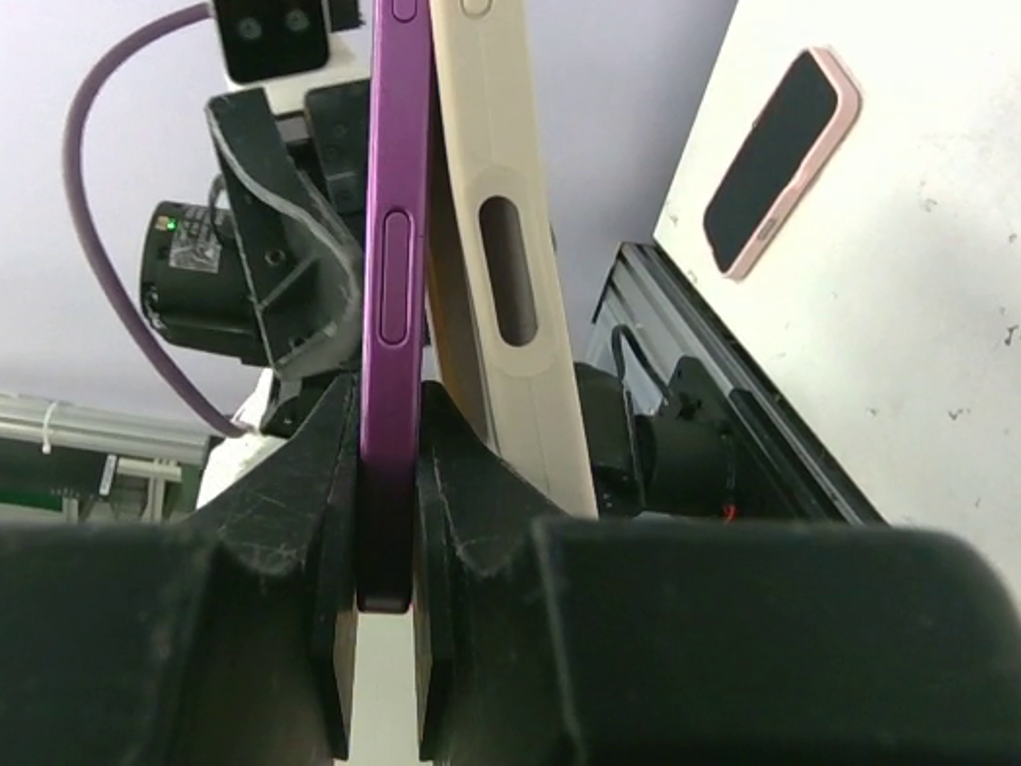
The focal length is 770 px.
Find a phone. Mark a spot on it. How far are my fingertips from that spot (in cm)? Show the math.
Where the fingertips would meet: pixel (390, 392), depth: about 14.9 cm
Phone: pixel (809, 114), depth: about 46.4 cm
Forward = object depth - fingertip depth = 46.4 - 14.9 = 31.5 cm
Right of the fingertips: about 25.0 cm
Down from the fingertips: about -12.9 cm
Total distance = sqrt(forward^2 + right^2 + down^2) = sqrt(31.5^2 + 25.0^2 + (-12.9)^2) = 42.2 cm
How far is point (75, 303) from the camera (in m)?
0.75
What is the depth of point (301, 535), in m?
0.07
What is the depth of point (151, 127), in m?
0.67
